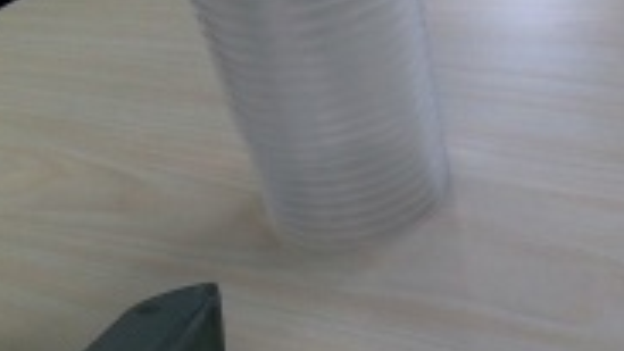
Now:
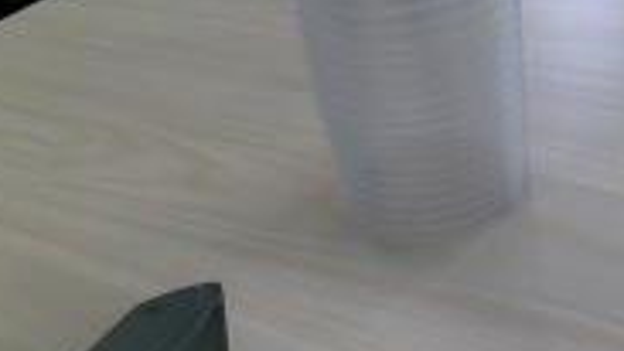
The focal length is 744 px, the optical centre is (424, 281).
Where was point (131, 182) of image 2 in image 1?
[59, 208]
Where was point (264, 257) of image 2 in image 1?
[193, 273]
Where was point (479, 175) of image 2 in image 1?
[396, 180]
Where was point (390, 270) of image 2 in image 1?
[317, 278]
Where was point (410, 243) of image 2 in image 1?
[336, 250]
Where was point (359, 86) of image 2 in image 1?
[270, 101]
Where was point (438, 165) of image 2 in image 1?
[354, 173]
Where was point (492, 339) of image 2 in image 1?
[416, 338]
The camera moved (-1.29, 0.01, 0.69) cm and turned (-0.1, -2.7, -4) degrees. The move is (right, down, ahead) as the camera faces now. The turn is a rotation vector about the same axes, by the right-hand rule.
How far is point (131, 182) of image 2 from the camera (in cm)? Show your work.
In image 1: (59, 208)
Lens distortion: small
Without the rotation = (59, 208) rotated by (0.1, 2.7, 4) degrees = (107, 185)
Disparity in x = 107 - 131 = -24 px
Pixels from centre = 107 - 424 = -317 px
Depth = (focal length * move right - pixels from centre * move ahead) / disparity = (744 * (-1.29) - (-317) * 0.69) / (-24) = (-959.76 - (-218.73)) / (-24) = -741.03 / (-24) = 30.9 cm
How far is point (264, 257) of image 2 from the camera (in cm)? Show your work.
In image 1: (193, 273)
Lens distortion: small
Without the rotation = (193, 273) rotated by (0.1, 2.7, 4) degrees = (232, 257)
Disparity in x = 232 - 264 = -32 px
Pixels from centre = 232 - 424 = -192 px
Depth = (focal length * move right - pixels from centre * move ahead) / disparity = (744 * (-1.29) - (-192) * 0.69) / (-32) = (-959.76 - (-132.48)) / (-32) = -827.28 / (-32) = 25.9 cm
